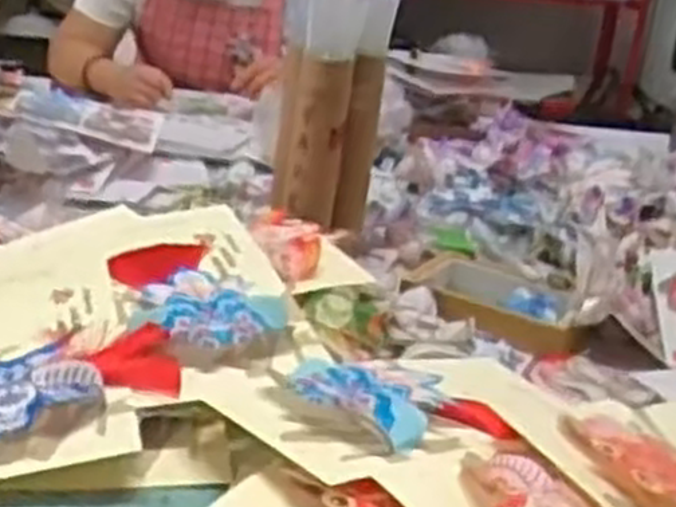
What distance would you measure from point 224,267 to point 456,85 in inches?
34.48

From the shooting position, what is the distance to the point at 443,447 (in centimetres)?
73.0

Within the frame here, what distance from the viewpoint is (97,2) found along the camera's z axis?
2.01 metres

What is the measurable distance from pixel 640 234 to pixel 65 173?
0.70 metres

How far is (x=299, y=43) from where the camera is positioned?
3.895 feet

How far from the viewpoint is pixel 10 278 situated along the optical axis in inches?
38.67

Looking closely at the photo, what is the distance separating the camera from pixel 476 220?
136.5 cm

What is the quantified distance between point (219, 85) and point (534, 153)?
669mm

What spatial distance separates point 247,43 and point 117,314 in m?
1.19

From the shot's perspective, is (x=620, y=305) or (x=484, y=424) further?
(x=620, y=305)

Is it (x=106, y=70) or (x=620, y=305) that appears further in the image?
(x=106, y=70)

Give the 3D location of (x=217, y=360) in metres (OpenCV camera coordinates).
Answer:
(-0.097, 0.086, 0.859)

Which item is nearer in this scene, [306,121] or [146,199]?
[306,121]

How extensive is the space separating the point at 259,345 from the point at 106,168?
0.56m

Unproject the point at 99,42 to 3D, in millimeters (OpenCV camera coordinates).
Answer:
(-456, -405, 2020)

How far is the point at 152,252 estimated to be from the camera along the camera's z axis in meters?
1.01

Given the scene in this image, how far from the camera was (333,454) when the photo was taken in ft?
2.28

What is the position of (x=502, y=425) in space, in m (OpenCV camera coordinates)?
(0.116, 0.122, 0.766)

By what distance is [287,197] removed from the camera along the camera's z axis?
121.4 cm

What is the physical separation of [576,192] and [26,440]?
904 millimetres

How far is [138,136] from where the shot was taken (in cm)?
143.5

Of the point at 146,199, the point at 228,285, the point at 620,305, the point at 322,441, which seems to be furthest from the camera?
the point at 146,199

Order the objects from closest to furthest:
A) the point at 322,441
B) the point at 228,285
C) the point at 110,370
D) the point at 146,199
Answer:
the point at 322,441 → the point at 110,370 → the point at 228,285 → the point at 146,199
